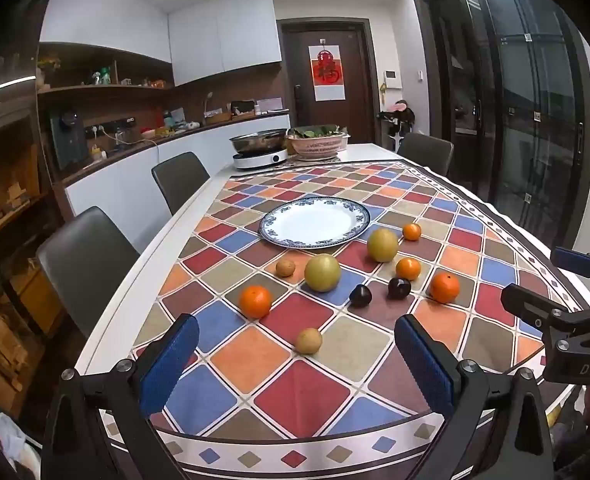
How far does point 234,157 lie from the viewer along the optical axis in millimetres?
992

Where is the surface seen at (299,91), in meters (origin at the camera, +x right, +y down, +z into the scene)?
(0.049, -1.599, 2.192)

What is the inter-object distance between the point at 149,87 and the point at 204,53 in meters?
0.583

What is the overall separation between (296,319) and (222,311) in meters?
0.101

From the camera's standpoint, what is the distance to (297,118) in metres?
2.329

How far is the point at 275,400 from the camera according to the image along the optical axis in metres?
0.185

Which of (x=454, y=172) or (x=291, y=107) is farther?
(x=291, y=107)

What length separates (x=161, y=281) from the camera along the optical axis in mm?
370

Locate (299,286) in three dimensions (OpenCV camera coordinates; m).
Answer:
(0.006, 0.064, 0.323)

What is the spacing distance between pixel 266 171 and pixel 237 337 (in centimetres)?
78.1

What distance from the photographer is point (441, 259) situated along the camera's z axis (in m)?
0.326

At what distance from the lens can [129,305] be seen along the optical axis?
319 mm

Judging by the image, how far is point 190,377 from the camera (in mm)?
211

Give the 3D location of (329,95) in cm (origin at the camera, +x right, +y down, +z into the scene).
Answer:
(36.6, -157.1, 222.4)

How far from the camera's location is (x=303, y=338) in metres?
0.223

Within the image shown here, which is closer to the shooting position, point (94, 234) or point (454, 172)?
point (94, 234)

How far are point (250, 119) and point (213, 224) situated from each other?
1.750 metres

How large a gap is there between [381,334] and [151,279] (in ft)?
1.280

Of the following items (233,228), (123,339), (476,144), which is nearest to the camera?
(123,339)

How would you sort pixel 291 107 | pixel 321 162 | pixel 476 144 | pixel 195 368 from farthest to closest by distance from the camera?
1. pixel 291 107
2. pixel 476 144
3. pixel 321 162
4. pixel 195 368

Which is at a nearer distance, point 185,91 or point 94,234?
point 94,234

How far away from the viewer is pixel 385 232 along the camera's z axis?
0.330 meters

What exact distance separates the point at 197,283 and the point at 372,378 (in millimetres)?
292
